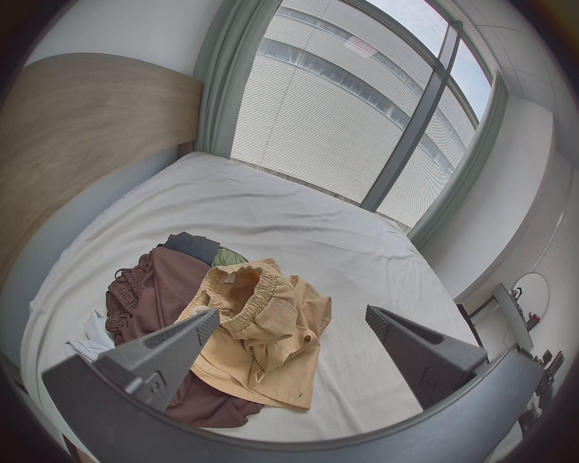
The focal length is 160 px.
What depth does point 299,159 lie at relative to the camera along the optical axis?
119.9 centimetres

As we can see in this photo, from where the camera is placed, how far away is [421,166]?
1175mm

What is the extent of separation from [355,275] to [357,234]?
35.1 cm

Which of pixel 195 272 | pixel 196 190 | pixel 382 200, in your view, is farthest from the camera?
pixel 382 200

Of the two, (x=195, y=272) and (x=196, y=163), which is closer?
(x=195, y=272)

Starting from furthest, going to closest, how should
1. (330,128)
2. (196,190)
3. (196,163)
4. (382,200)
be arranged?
(382,200) > (330,128) > (196,163) > (196,190)

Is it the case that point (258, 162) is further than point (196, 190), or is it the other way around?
point (258, 162)

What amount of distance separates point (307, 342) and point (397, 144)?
1670 mm

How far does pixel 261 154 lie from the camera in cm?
114.3

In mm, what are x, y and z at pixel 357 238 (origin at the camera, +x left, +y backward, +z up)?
(-372, -817, -37)

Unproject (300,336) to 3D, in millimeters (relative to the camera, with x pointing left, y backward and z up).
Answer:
(-22, -271, -206)

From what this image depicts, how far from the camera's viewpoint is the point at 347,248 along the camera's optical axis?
0.693m

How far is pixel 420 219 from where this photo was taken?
1.468 meters

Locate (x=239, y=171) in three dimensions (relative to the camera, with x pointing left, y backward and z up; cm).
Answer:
(31.2, -91.7, 37.5)

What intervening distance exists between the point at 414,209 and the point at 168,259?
6.786ft

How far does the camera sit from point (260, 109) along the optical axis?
3.084 feet

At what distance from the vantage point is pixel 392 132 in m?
1.088

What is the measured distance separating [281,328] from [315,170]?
1.277m

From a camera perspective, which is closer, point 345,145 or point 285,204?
point 285,204

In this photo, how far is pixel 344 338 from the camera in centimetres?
35.2

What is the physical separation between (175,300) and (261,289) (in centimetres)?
15.4

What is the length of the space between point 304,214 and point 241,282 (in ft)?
1.722

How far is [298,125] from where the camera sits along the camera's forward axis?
1.038 m
